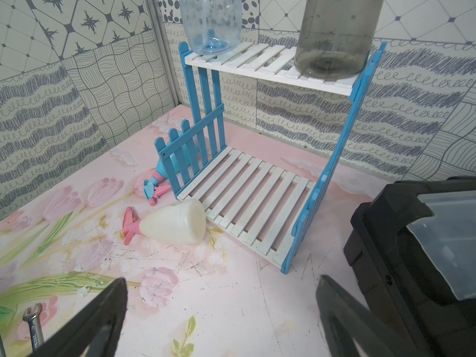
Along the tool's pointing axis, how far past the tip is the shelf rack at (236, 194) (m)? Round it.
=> 0.35 m
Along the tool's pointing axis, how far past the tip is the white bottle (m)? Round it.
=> 0.23 m
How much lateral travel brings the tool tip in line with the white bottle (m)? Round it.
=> 0.08 m to the left
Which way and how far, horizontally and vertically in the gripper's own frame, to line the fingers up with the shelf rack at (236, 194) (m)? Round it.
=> 0.04 m to the right and 0.17 m down
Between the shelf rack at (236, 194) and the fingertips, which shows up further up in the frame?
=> the shelf rack at (236, 194)
